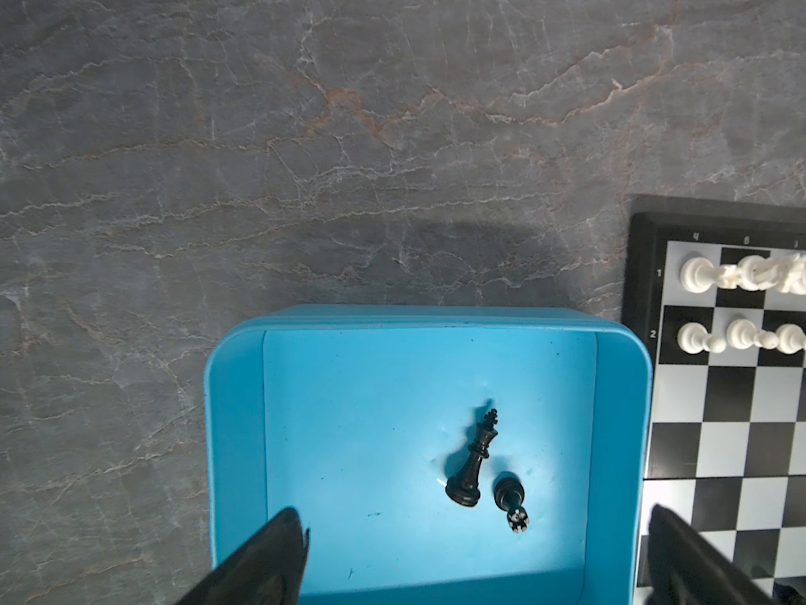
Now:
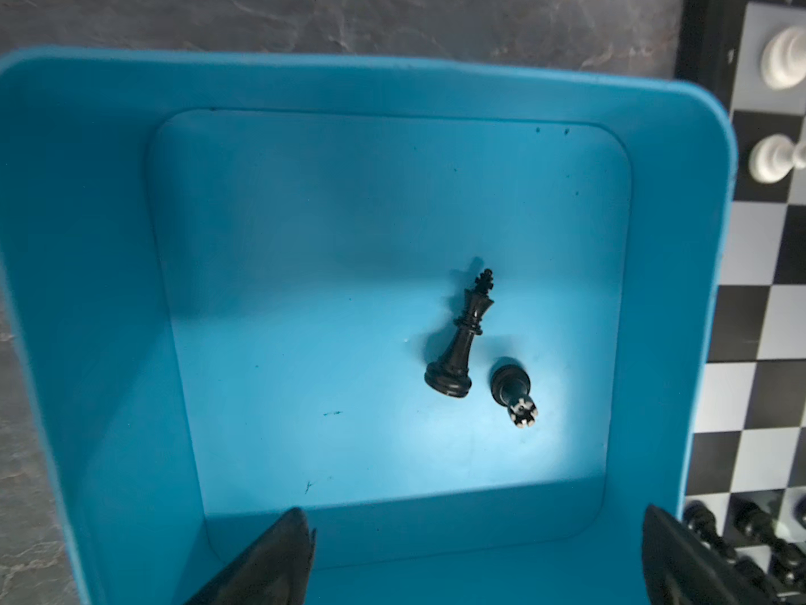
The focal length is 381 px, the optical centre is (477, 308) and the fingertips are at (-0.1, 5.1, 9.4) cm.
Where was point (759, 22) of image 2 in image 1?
[677, 251]
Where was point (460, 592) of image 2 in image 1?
out of view
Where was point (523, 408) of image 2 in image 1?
[518, 516]
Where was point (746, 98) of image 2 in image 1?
[672, 297]
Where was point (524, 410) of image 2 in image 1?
[519, 518]
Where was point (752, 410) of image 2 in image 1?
[695, 517]
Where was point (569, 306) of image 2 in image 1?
[554, 434]
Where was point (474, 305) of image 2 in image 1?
[483, 436]
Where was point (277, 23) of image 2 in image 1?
[359, 251]
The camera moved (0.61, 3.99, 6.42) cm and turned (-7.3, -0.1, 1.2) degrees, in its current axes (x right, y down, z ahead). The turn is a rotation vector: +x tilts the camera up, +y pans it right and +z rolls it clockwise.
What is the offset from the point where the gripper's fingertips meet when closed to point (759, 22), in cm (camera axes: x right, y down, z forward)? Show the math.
Same point in image 1: (677, 251)
Lens distortion: small
With the camera's turn undone = (677, 251) rotated by (7.3, 0.1, -1.2) degrees = (682, 196)
Parallax in y = 196 − 22 = 174 px
Pixels from centre = 196 − 308 = -112 px
Depth = (focal length × move down − pixels from centre × move ahead) / parallax = (381 × 3.99 − (-112) × 6.42) / 174 = (1520.19 − (-719.04)) / 174 = 2239.23 / 174 = 12.9 cm
Right of the camera ≈ 9.6 cm
Down from the camera ≈ -9.1 cm
Offset = (right, down, depth) − fingertips = (9.6, -9.1, 12.9) − (-0.1, 5.1, 9.4) = (9.7, -14.2, 3.5) cm
Between the fingers? no
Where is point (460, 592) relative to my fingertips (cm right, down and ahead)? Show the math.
Same point in image 1: out of view, so can't triangulate
Depth ≈ 16.4 cm
Right of the camera ≈ -0.7 cm
Down from the camera ≈ 11.4 cm
Offset = (right, down, depth) − fingertips = (-0.7, 11.4, 16.4) − (-0.1, 5.1, 9.4) = (-0.6, 6.3, 7.0) cm
Between the fingers? no
